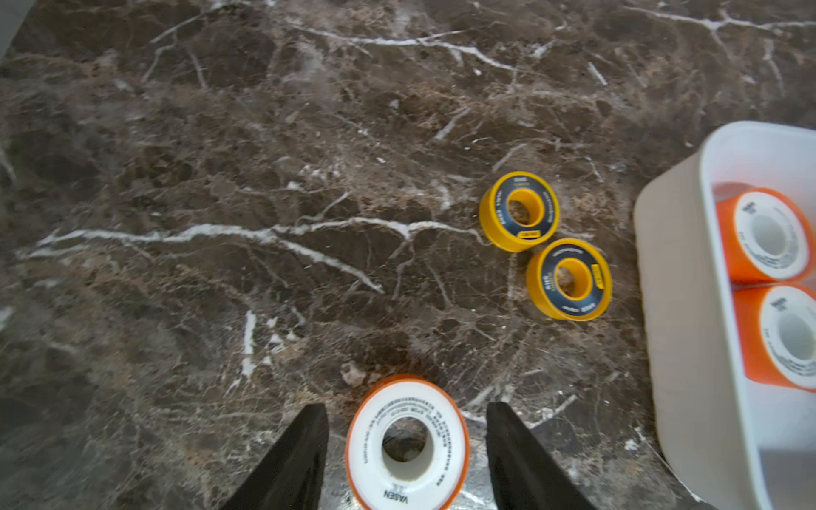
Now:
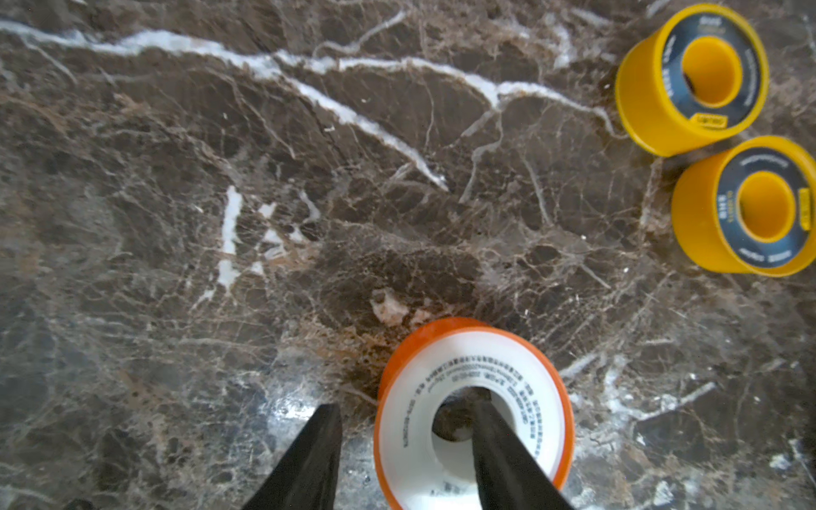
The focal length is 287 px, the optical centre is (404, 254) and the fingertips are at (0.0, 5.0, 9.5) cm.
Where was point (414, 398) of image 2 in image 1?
[368, 430]
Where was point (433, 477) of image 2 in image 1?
[385, 481]
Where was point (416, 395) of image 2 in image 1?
[370, 428]
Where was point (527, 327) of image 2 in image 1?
[445, 374]
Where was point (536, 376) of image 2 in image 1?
[443, 405]
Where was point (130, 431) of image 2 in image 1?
[186, 485]
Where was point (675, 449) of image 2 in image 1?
[557, 446]
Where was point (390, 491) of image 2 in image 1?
[358, 494]
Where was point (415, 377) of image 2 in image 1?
[368, 416]
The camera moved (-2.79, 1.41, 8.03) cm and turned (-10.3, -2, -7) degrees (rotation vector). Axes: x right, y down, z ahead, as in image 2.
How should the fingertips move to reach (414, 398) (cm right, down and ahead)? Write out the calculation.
Match in image 1: (368, 430)
Lens distortion: small
Without the rotation = (368, 430) rotated by (10.3, 2, 7) degrees = (364, 360)
Parallax in x = 364 - 414 = -50 px
Pixels from centre = 364 - 404 = -40 px
Depth = (focal length * move right - pixels from centre * move ahead) / parallax = (287 * (-2.79) - (-40) * 8.03) / (-50) = (-800.73 - (-321.2)) / (-50) = -479.53 / (-50) = 9.6 cm
Right of the camera ≈ 0.3 cm
Down from the camera ≈ 4.5 cm
From the fingertips = (right, down, depth) - fingertips = (0.3, 4.5, 9.6) - (0.0, 5.0, 9.5) = (0.3, -0.5, 0.1) cm
Would closing now pinch that exact spot? yes
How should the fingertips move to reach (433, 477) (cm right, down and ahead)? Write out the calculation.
Match in image 1: (385, 481)
Lens distortion: small, but non-square pixels can throw off triangulation
Depth by eye ≈ 10.3 cm
Right of the camera ≈ 1.0 cm
Down from the camera ≈ 7.5 cm
From the fingertips = (right, down, depth) - fingertips = (1.0, 7.5, 10.3) - (0.0, 5.0, 9.5) = (1.0, 2.5, 0.8) cm
Would closing now pinch that exact spot? no
